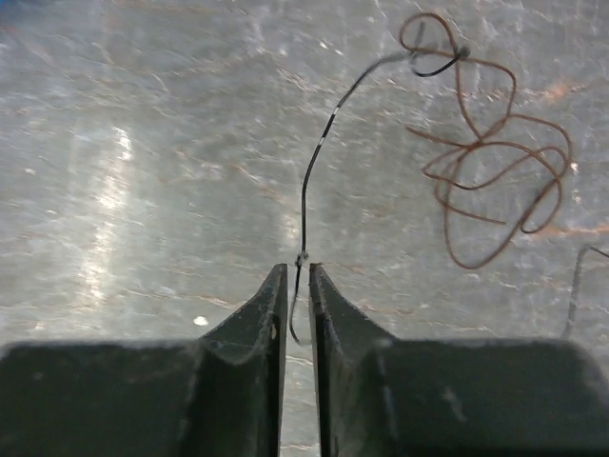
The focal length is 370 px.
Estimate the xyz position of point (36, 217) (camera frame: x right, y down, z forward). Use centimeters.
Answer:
(-16.0, -0.7, 22.0)

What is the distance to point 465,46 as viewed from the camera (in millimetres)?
243

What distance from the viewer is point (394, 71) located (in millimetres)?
239

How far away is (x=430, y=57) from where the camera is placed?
24.1 centimetres

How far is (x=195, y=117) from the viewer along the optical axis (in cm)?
22.5

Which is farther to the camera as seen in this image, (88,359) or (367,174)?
(367,174)

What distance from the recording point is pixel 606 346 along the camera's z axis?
29.9cm

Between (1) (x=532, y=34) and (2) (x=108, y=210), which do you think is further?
(1) (x=532, y=34)

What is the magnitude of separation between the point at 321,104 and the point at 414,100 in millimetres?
63

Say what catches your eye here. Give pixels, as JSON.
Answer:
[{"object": "black wire", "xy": [304, 200]}]

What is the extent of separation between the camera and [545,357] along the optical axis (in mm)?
33

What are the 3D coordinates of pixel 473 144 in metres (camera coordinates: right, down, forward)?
(0.117, -0.058, 0.255)

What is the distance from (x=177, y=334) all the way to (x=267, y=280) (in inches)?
5.75

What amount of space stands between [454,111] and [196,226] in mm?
187

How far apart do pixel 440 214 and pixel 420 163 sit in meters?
0.039

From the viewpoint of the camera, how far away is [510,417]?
0.098 feet

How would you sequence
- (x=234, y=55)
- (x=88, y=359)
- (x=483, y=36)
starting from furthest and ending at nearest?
(x=483, y=36) > (x=234, y=55) > (x=88, y=359)

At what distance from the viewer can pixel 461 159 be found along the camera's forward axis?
0.255 metres
